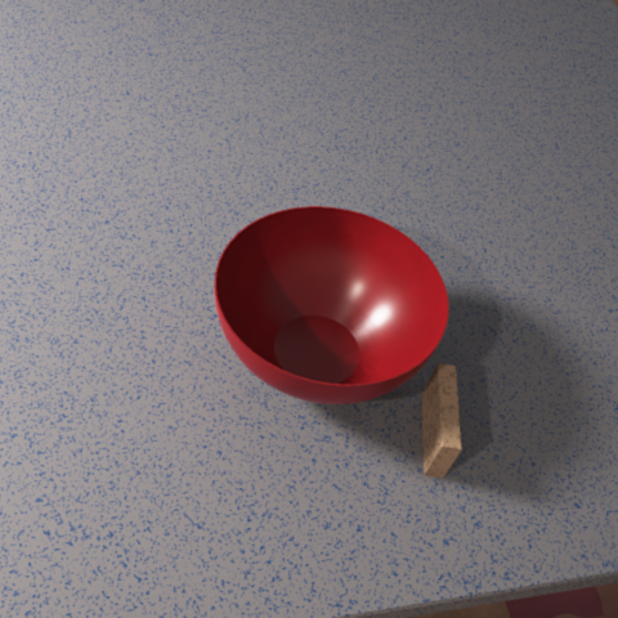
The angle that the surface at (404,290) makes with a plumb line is 29°.
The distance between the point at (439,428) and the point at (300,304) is 18.2 centimeters.
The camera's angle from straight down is 40°.
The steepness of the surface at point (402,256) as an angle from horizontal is 78°.
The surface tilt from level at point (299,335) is 0°.
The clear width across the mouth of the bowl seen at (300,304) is 18.8 centimeters.
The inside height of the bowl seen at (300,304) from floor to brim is 8.7 centimeters.
